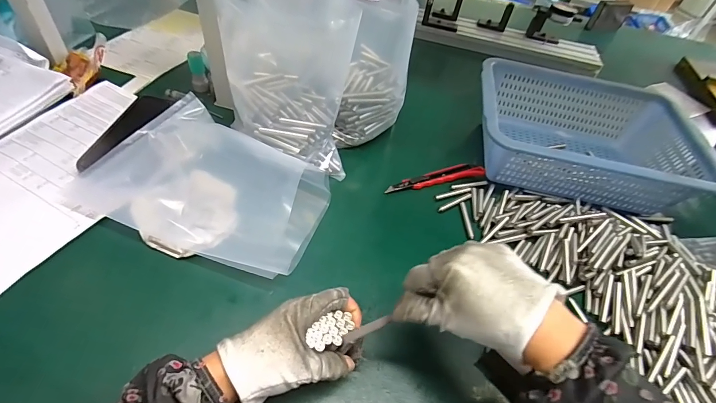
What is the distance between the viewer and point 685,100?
83.4 cm

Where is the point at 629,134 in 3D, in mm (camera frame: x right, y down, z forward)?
(463, -115, 618)

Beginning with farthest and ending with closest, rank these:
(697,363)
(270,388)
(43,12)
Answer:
(43,12) → (697,363) → (270,388)

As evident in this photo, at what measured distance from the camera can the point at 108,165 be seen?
0.433 metres

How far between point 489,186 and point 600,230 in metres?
0.145

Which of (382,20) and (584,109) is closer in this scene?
(382,20)

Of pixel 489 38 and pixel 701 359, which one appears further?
pixel 489 38

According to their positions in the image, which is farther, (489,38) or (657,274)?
(489,38)

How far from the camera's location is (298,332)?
0.923 feet

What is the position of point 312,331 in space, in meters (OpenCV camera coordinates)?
(-0.037, 0.105, 0.292)

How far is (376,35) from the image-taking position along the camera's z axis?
541mm

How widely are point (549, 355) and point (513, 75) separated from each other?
0.501 meters

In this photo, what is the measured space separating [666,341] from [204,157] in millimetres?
539

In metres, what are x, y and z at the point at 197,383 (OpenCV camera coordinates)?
(-0.112, 0.126, 0.252)

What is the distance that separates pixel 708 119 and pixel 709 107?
0.271 feet

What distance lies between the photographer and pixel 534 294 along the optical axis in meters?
0.250

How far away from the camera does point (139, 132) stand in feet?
1.506

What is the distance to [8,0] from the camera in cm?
53.7

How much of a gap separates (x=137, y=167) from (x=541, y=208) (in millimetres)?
521

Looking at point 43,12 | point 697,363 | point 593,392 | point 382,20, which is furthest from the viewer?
point 43,12

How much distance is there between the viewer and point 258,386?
265mm

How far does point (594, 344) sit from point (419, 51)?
787 millimetres

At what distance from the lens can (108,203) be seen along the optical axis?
412 mm
